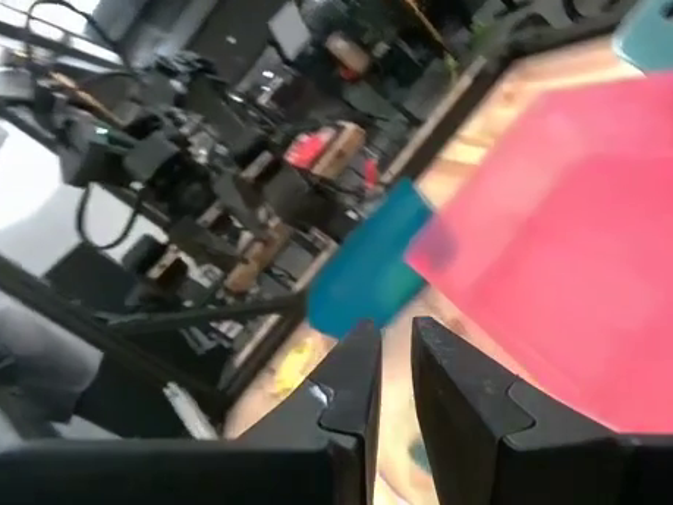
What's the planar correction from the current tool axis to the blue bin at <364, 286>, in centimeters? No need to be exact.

left 1 cm and down 15 cm

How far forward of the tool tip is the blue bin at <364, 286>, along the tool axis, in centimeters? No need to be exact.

approx. 37 cm

